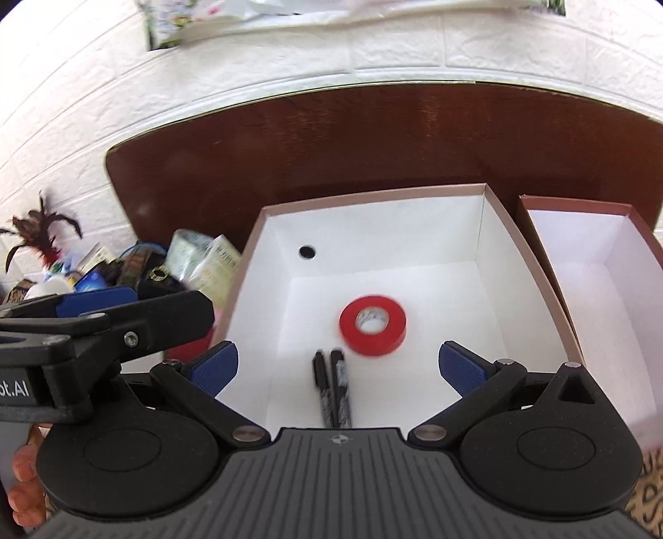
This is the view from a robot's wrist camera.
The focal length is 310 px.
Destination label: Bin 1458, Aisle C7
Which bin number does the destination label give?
The label gives bin 1458.
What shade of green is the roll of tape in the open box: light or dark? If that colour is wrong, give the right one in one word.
Red
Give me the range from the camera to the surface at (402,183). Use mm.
About 348 mm.
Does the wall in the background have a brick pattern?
Yes, the wall has a brick pattern.
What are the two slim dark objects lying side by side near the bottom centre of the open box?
They are two black pens or markers.
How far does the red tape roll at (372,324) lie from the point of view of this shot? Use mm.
About 346 mm.
